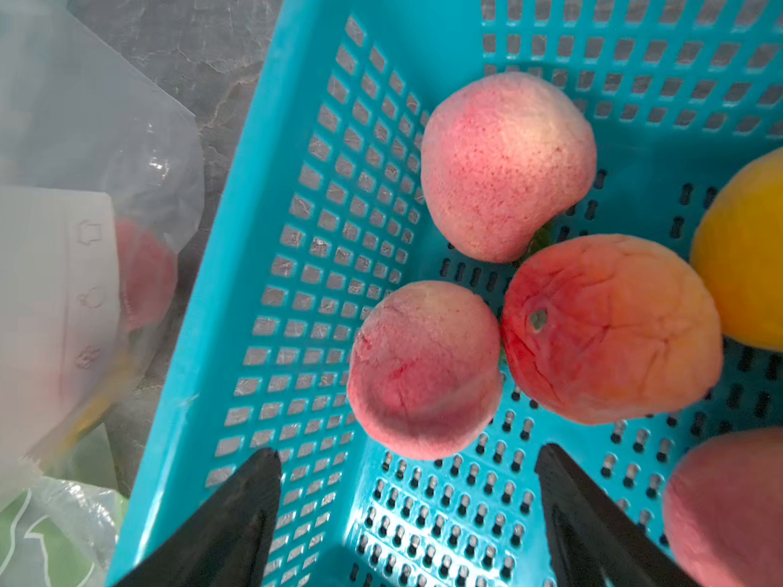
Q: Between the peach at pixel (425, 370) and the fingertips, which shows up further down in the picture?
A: the fingertips
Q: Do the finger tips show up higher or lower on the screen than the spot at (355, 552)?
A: higher
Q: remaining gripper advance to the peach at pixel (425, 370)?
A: about 28 mm
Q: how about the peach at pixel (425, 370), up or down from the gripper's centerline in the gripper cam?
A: up
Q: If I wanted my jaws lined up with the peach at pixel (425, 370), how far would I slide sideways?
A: right by 6 mm
